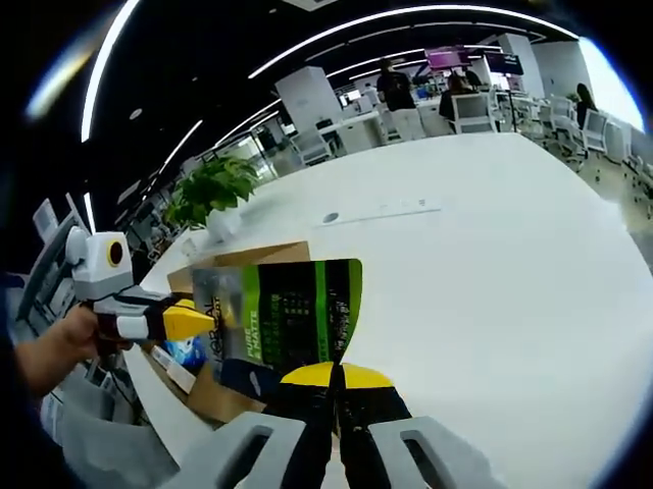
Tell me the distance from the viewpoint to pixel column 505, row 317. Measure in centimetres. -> 17.9 cm.
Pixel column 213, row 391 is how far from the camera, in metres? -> 0.177 m.
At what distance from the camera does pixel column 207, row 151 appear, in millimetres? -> 4706 mm.
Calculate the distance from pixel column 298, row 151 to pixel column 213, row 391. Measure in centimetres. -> 342.3 cm.
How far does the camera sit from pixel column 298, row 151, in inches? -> 118.5 in.
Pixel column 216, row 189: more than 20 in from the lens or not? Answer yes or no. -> Yes.
